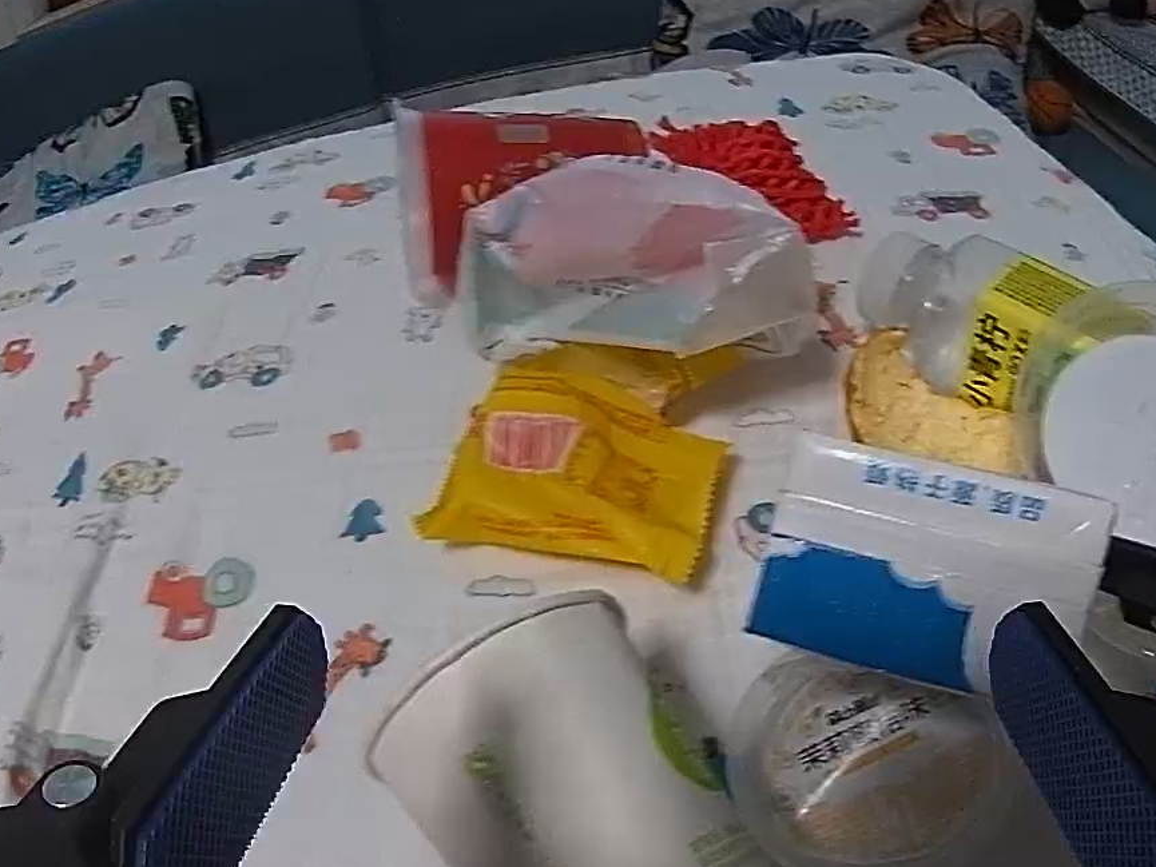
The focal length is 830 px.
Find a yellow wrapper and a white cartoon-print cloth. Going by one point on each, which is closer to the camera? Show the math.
Yellow wrapper: at (568, 464), depth ~ 25.8 cm
White cartoon-print cloth: at (48, 464), depth ~ 31.2 cm
Comparison: 25.8 < 31.2
Closer to the camera: yellow wrapper
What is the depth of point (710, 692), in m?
0.22
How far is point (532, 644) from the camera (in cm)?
16.9
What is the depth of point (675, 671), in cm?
22.9
